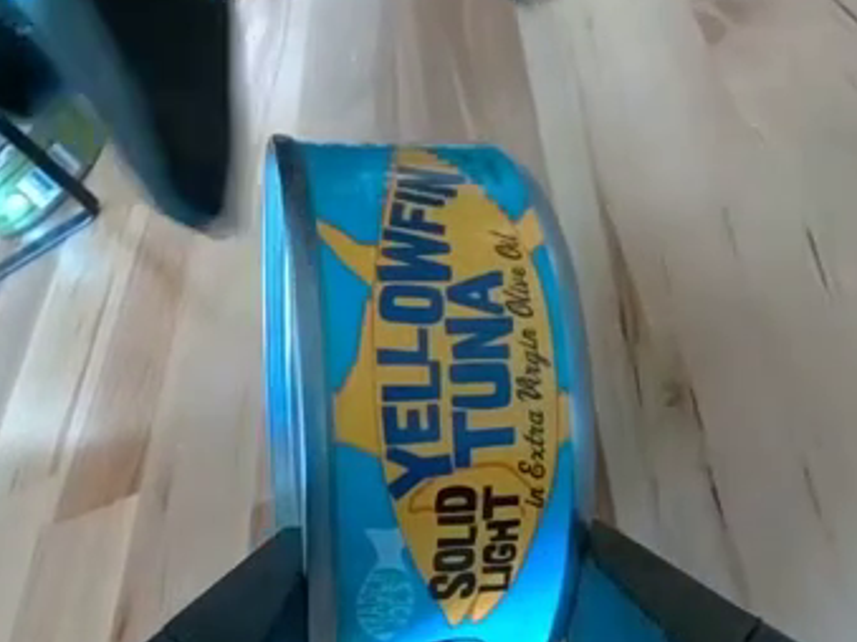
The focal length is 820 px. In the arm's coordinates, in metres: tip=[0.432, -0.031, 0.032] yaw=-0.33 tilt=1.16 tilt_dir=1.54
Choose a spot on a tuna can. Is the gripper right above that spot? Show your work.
Tuna can: pixel (433, 393)
Going straight down, the gripper lands at: (437, 567)
Error right in the picture ~ 0.015 m
Error up in the picture ~ 0.004 m
Picture right, in the arm's axes = (cos(yaw), sin(yaw)) = (cos(-0.33), sin(-0.33)) = (0.946, -0.324)
Picture up, in the arm's axes = (-sin(yaw), cos(yaw)) = (0.324, 0.946)
Move = error right * picture right + error up * picture up = 0.015 * (0.946, -0.324) + 0.004 * (0.324, 0.946) = (0.015, -0.001) m
New position = tip + move = (0.432, -0.031) + (0.015, -0.001) = (0.447, -0.032) m
Distance to move = sqrt(0.015**2 + (-0.001)**2) = 0.015 m
Lined up (within 0.02 m)? 0.015 < 0.02, so yes
